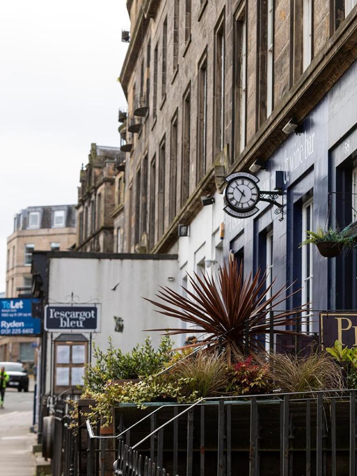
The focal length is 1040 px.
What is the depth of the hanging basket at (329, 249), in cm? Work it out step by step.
Opposite edges: (315, 245), (343, 245)
Actual span: about 34.7 cm
Apparent span = 343 - 315 = 28 px
Distance = focal length * actual span / apparent span = 1040 * 34.7 / 28 = 1288.9 cm
